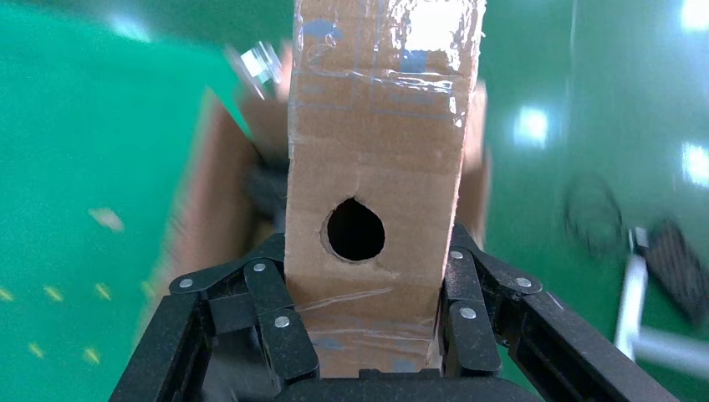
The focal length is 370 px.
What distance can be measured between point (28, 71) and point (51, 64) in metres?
0.03

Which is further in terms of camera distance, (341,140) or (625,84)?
(625,84)

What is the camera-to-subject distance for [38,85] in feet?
1.57

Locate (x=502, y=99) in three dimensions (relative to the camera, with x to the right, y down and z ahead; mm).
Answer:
(221, -161, 553)

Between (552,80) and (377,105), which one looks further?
(552,80)

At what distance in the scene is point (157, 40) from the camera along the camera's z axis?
1.631 feet

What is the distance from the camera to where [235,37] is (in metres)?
0.51

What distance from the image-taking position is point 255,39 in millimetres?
512

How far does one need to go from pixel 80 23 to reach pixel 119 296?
372mm

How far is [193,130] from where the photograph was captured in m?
0.51

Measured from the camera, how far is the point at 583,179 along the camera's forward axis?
0.57m

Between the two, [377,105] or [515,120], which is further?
[515,120]

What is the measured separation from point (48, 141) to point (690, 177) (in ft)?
3.15

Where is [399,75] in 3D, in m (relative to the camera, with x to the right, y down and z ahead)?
(0.011, -0.033, 0.092)

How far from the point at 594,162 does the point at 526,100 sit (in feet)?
0.48

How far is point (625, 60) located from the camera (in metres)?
0.58

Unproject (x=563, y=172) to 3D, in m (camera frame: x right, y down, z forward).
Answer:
(0.321, -0.050, 0.565)

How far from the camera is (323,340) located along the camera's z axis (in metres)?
0.11

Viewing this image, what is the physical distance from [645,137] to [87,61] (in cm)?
83.8

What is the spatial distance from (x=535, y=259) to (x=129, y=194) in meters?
0.60

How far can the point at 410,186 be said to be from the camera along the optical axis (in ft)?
0.32
